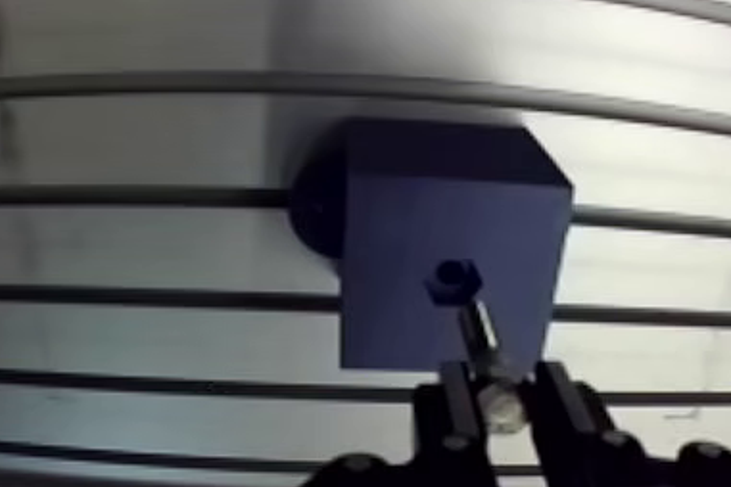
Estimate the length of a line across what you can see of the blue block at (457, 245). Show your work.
Physical size ≈ 7.4 cm
Edge pixels: (345, 244), (563, 246)
Apparent size = √((563 − 345)² + (246 − 244)²) = 218 px
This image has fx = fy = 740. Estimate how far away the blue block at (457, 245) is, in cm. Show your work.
Distance from the camera = focal length × physical size / apparent size = 740 × 7.4 / 218 = 25.1 cm
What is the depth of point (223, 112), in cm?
28.5
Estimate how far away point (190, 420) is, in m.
0.36
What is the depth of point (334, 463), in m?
0.13
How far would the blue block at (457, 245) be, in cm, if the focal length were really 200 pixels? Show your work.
Distance from the camera = focal length × physical size / apparent size = 200 × 7.4 / 218 = 6.8 cm
